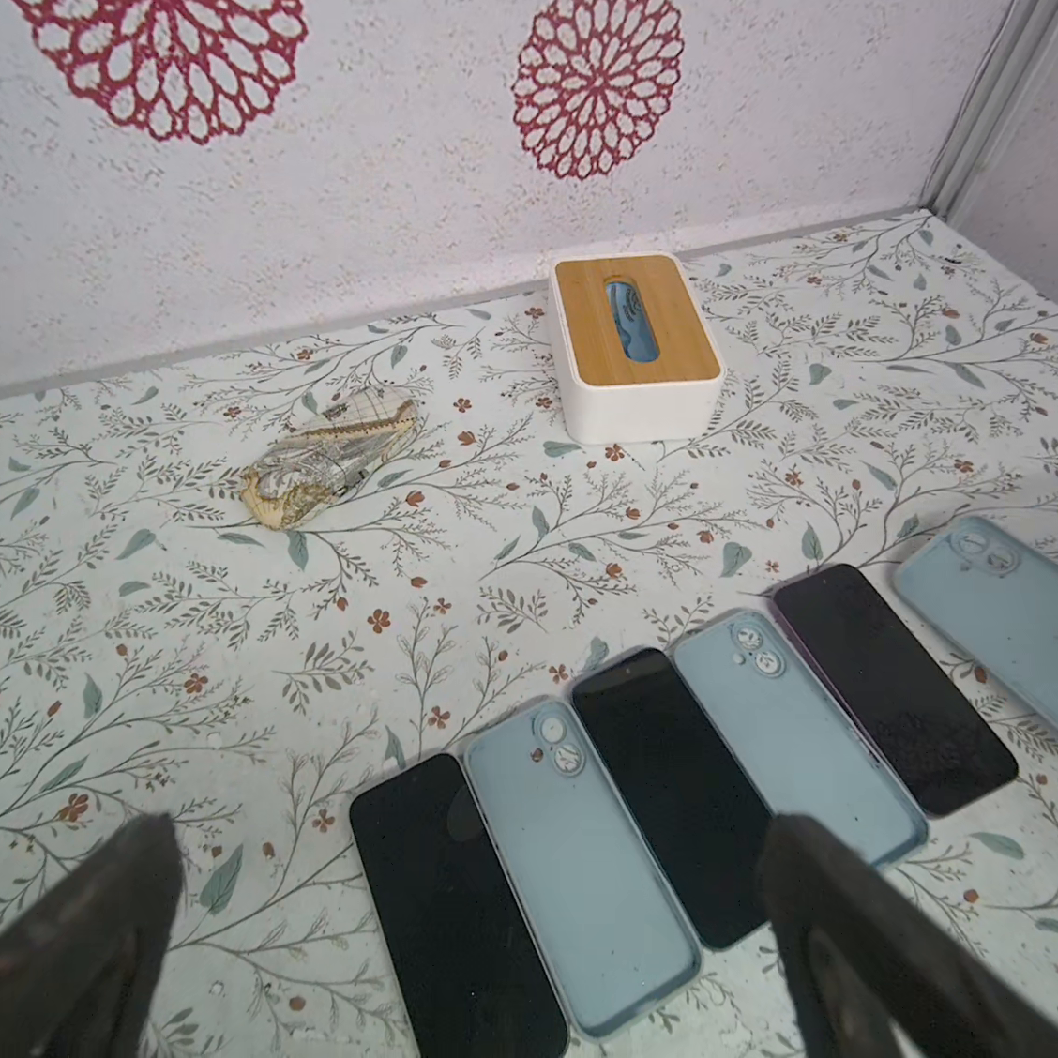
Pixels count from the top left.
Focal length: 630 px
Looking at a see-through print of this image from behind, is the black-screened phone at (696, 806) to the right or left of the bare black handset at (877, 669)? Right
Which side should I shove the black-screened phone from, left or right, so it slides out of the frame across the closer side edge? Left
